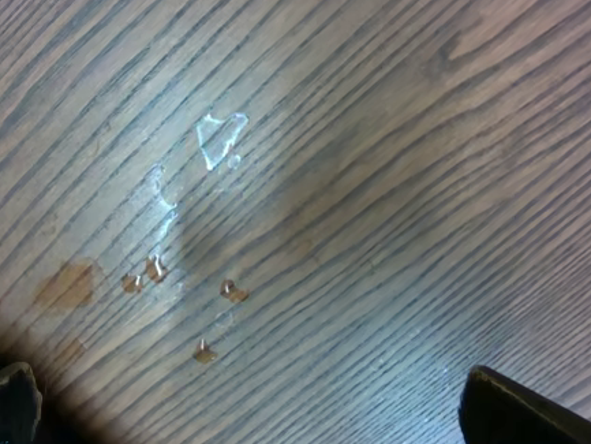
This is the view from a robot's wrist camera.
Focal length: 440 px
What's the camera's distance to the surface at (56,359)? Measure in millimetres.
Approx. 209 millimeters.
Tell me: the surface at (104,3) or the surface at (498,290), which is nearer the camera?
The surface at (104,3).
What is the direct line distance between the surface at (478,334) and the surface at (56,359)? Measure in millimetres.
Approx. 207 millimeters.
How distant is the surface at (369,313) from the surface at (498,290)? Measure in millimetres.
Approx. 61 millimeters.
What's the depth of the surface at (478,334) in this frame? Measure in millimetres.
Approx. 220 millimeters.
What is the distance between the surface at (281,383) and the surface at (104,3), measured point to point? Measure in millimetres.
Approx. 194 millimeters.
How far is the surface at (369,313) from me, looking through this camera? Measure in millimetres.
Approx. 215 millimeters.
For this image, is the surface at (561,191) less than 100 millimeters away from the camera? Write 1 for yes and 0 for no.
0
